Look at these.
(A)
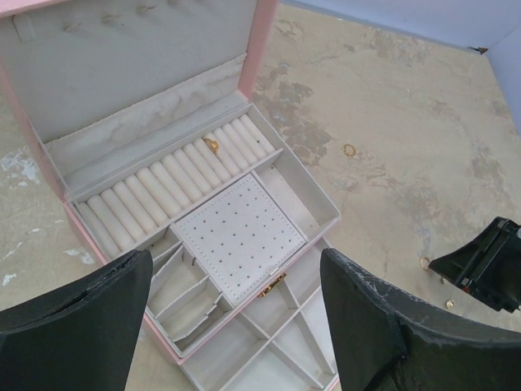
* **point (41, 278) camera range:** 13.3 in
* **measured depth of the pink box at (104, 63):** 9.8 in
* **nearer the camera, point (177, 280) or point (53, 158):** point (53, 158)
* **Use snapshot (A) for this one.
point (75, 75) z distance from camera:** 9.4 in
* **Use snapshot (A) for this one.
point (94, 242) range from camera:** 11.5 in
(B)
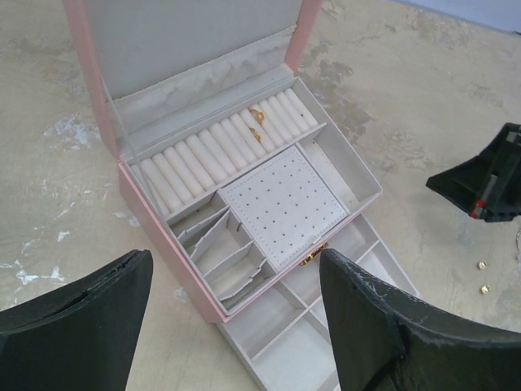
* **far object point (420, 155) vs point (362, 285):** point (420, 155)
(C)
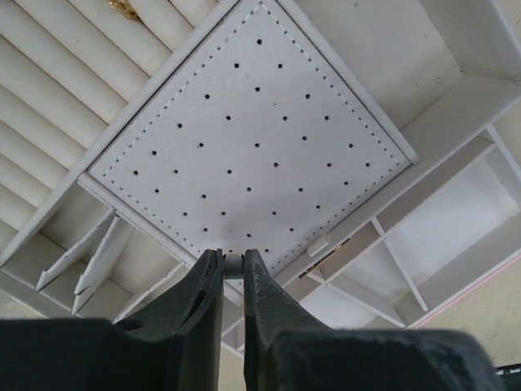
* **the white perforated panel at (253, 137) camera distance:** 5.8 in
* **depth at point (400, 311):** 10.6 in
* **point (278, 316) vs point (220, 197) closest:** point (278, 316)
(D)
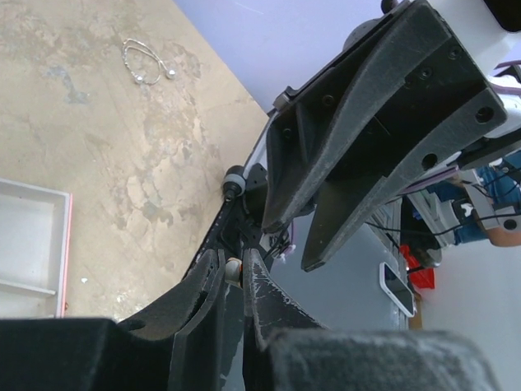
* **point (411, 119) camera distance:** 7.3 in
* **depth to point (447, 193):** 53.5 in
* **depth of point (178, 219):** 19.0 in
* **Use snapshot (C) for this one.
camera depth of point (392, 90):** 6.9 in
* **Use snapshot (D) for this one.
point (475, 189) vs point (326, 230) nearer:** point (326, 230)
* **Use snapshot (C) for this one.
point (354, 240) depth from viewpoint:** 9.3 in
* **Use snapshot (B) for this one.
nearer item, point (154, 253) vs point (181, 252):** point (181, 252)
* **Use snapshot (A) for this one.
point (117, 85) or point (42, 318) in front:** point (42, 318)
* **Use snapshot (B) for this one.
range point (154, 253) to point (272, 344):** 6.3 in
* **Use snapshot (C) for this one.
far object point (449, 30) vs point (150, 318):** point (449, 30)
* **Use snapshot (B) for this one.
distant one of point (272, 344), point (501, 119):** point (501, 119)
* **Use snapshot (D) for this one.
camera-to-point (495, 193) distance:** 29.5 in
